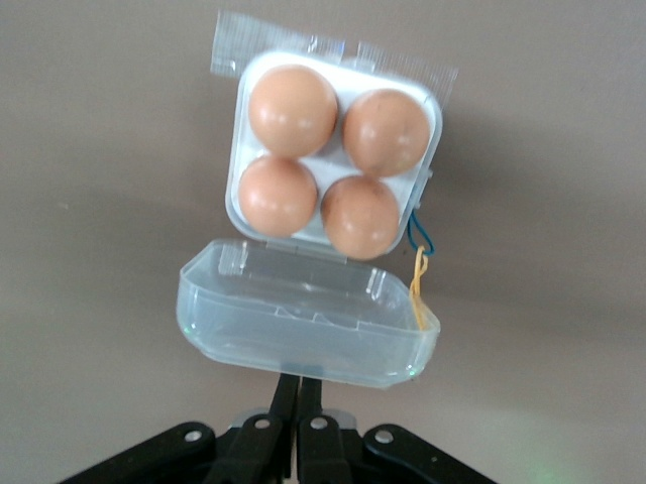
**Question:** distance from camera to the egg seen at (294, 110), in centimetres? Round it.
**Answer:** 18 cm

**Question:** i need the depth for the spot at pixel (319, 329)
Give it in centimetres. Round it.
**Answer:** 16 cm

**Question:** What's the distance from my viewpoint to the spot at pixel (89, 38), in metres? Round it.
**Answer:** 0.20 m

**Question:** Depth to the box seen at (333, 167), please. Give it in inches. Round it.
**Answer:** 8 in

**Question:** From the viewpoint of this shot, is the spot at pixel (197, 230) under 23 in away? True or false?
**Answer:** True

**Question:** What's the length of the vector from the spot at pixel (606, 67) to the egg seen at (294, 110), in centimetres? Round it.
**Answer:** 17 cm

